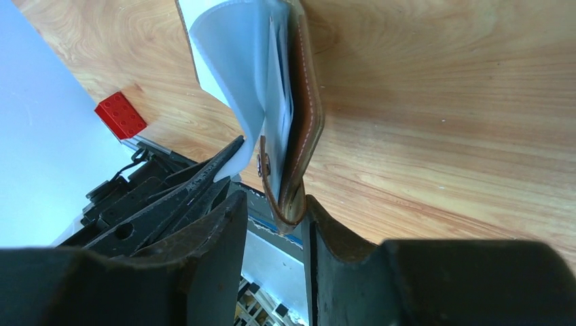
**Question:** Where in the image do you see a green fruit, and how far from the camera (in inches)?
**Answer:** Green fruit not visible.

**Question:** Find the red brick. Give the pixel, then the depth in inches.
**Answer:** 120,115, 17 in

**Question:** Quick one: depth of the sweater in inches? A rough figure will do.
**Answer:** Not in view.

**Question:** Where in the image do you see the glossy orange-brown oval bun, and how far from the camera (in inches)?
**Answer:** No glossy orange-brown oval bun visible.

